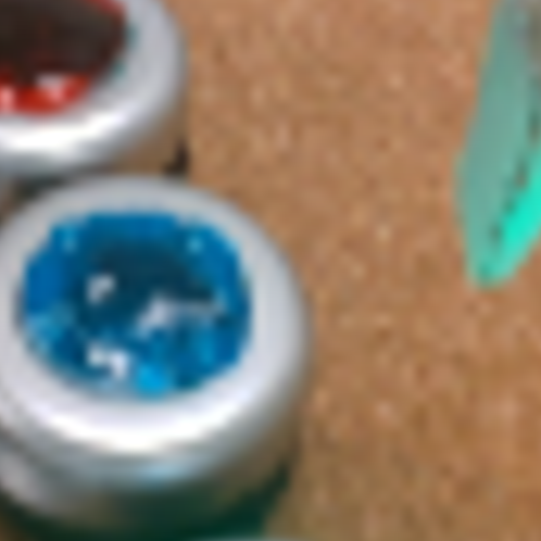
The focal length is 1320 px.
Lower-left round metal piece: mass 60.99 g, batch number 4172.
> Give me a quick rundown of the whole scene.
Two round silver pieces with shiny faceted centers sit at the left, a blue one in front and a dark red one partly cut off at the top. They're over a speckled brown surface. A teal, tapered object pokes in from the upper right edge, and the image is quite blurry.
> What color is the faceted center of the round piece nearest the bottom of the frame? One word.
Blue
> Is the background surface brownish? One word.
Yes
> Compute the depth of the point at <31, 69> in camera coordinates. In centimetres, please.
Roughly 27.6 centimetres
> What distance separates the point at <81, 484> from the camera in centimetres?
Roughly 23.2 centimetres
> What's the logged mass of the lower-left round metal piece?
Its logged mass is 60.99 g.
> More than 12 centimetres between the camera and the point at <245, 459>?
Yep
